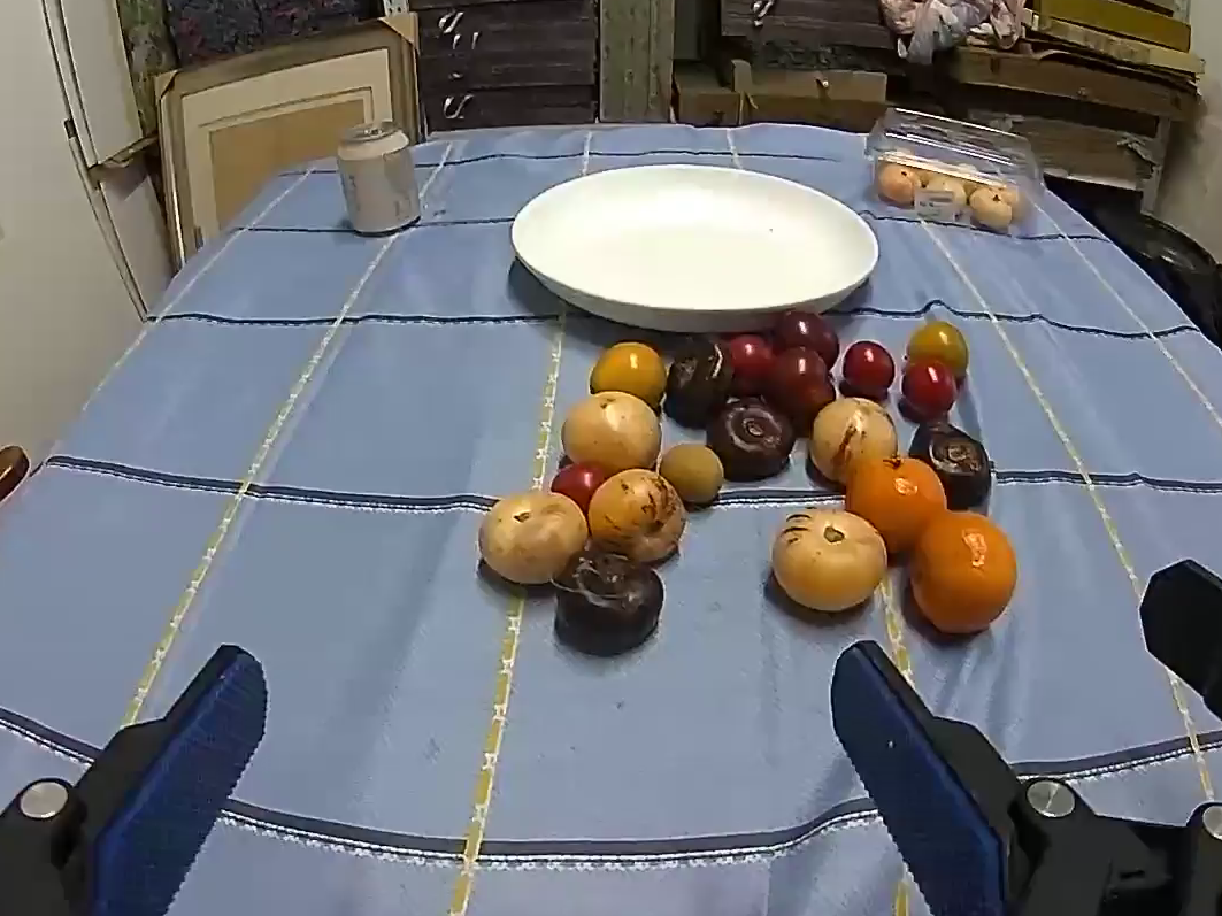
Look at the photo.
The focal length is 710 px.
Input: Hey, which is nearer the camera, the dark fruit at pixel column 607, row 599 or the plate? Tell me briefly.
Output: The dark fruit is nearer the lens.
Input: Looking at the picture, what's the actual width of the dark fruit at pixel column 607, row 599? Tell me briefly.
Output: I'd estimate 4 cm.
